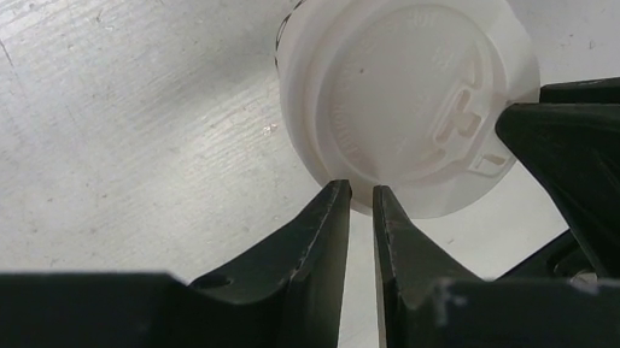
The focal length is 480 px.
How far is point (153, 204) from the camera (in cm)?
24.8
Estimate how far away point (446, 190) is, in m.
0.163
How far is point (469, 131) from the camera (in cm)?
15.8
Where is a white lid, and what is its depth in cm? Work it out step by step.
Pixel: (403, 60)
Endpoints: (303, 158), (515, 17)
Size in pixels = sqrt((515 - 303)^2 + (158 - 17)^2) = 255 px
Physical size: about 7.9 cm
Distance = focal length * physical size / size in pixels = 480 * 7.9 / 255 = 14.9 cm
